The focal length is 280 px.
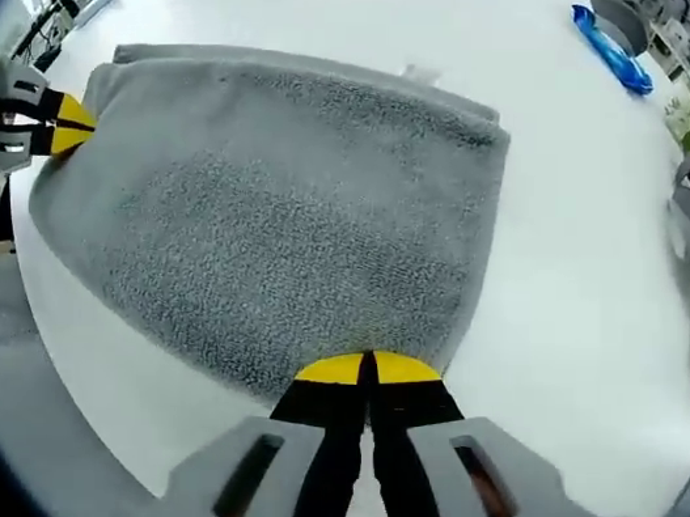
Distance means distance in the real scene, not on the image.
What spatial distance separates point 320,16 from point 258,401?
271 mm

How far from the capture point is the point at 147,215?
124 mm

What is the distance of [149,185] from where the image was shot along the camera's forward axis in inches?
4.98

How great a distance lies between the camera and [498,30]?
0.548 feet

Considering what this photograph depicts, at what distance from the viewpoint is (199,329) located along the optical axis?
0.382ft

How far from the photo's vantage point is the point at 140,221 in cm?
12.3

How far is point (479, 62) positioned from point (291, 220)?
7.47 inches

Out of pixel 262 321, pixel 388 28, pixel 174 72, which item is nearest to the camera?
pixel 262 321

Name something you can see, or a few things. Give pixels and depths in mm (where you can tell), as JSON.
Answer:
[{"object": "blue packet", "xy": [612, 53]}, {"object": "towel", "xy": [280, 199], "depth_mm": 124}]

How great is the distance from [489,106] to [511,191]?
0.209 ft

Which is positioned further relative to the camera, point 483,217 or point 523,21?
point 523,21

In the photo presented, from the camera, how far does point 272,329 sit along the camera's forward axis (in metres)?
0.117

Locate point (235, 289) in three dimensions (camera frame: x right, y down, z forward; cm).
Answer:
(-5.0, 1.5, 11.9)

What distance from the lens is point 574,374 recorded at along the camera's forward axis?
0.124 metres

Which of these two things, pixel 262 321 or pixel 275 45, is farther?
pixel 275 45

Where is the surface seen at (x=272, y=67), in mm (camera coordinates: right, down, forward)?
(-45, -111, 132)

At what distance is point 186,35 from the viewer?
16.2 centimetres

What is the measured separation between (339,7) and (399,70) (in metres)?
0.100
